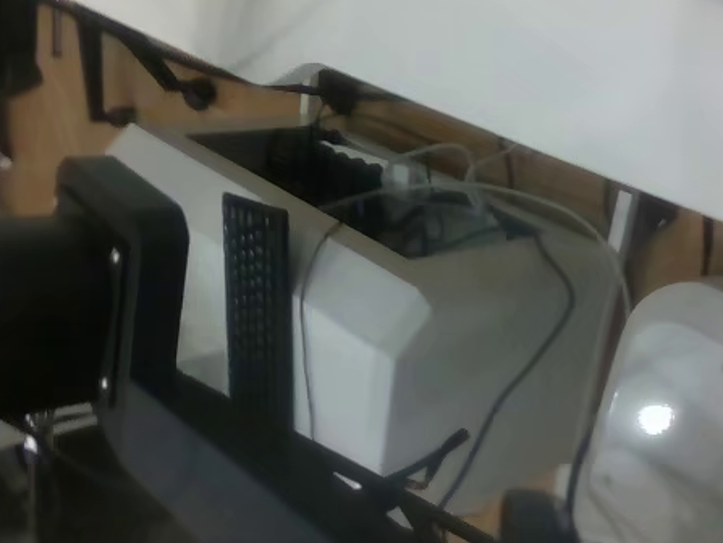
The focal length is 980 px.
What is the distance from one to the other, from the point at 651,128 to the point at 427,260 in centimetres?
80.4

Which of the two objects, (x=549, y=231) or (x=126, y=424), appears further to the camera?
(x=549, y=231)

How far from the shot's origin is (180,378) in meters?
0.511

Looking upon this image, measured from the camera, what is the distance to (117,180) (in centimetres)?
50.6

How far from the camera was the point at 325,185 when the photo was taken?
173.1 centimetres

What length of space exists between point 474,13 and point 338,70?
0.098 m

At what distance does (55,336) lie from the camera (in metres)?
0.475

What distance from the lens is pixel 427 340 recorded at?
1075 millimetres

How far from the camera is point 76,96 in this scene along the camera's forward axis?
263.2 centimetres

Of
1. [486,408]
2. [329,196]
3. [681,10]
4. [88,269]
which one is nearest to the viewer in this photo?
[681,10]

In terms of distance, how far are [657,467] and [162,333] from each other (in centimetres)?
42.0

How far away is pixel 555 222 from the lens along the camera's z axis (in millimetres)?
1389

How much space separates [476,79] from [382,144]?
1287 mm

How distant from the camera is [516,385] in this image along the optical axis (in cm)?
120.9

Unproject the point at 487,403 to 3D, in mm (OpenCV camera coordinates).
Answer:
(153, 161, 1191)

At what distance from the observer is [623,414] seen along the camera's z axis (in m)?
0.759

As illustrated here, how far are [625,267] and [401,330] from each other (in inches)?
15.55

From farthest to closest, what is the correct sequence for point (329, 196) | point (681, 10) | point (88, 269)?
point (329, 196)
point (88, 269)
point (681, 10)

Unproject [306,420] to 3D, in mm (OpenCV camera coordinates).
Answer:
(-66, 179, 1172)

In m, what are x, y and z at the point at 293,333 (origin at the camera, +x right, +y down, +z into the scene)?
(-0.080, 0.074, 1.159)

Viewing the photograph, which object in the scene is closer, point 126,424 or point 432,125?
point 126,424

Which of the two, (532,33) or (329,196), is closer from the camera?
(532,33)

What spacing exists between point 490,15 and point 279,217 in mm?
749
